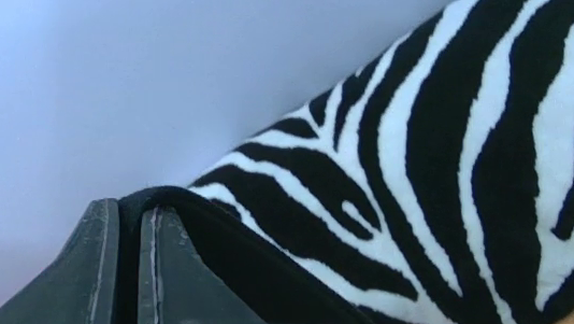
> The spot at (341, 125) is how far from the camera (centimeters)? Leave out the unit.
77.1
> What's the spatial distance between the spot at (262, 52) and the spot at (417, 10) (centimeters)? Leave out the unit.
18.7
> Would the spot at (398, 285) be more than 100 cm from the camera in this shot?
Nope
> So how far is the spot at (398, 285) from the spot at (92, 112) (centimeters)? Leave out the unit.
40.6
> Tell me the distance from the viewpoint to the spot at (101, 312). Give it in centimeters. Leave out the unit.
8.3
